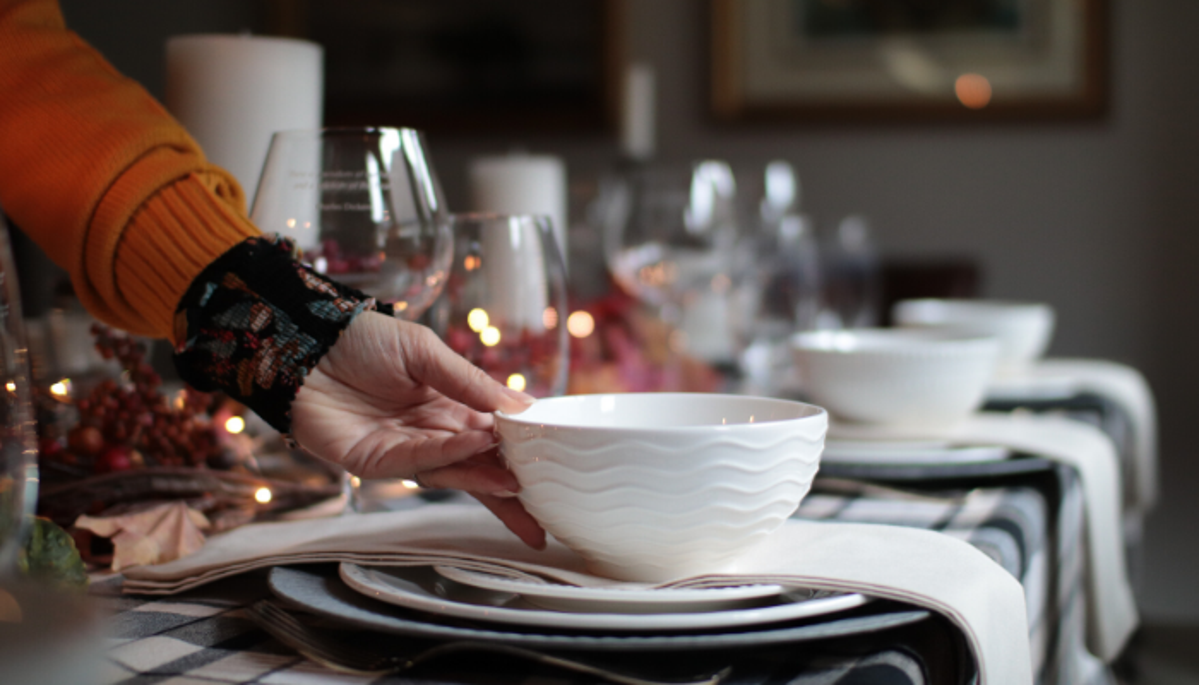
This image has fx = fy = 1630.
[request] How long is the white dinner plate at pixel (519, 610) physically in cm? Answer in JSON.
[reply] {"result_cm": 23.2}
[request] From the camera, how far is the patterned sleeve cuff at pixel (261, 326) in cm? Answer in JSON.
[reply] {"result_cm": 88.7}
[request] Report the longest visible dimension of the black plate at pixel (434, 627). [cm] Answer in JSON.
[reply] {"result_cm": 28.7}
[request] how long is the thing, the white ceramic bowl at pixel (662, 475)
[cm] Answer in JSON.
[reply] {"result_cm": 13.8}
[request] Verify: width of the patterned sleeve cuff at pixel (261, 326) > 20 cm? Answer in JSON.
[reply] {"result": false}
[request] Which of the white cloth napkin at pixel (1097, 499) and the white dinner plate at pixel (519, 610) is at the front, depth-wise? Answer in JSON.
[reply] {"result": "white dinner plate"}
